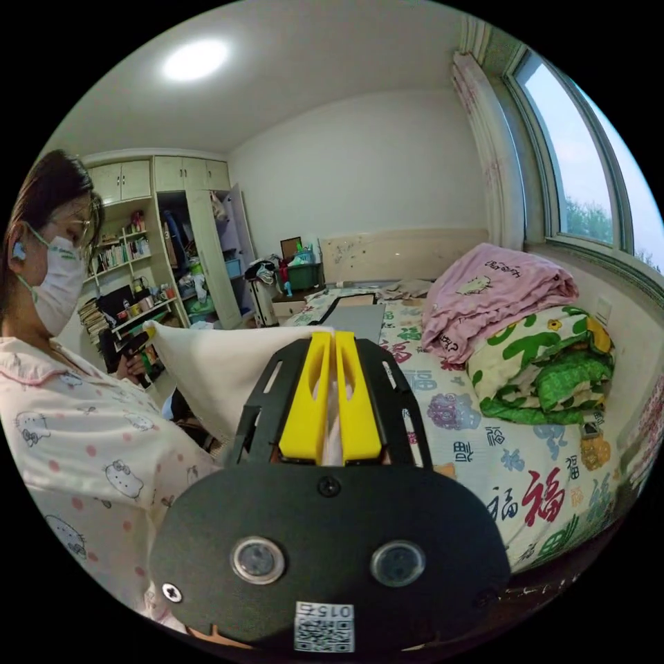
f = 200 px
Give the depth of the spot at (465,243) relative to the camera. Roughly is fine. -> 231 cm
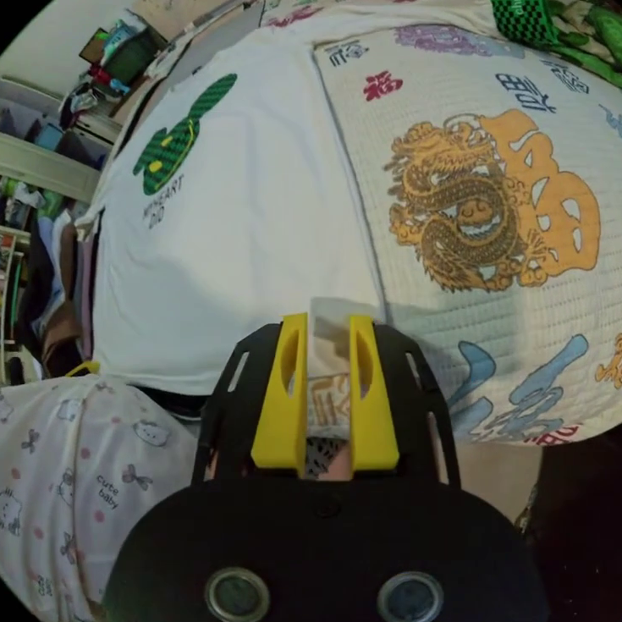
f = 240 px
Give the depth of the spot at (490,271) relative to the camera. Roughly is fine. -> 20 cm
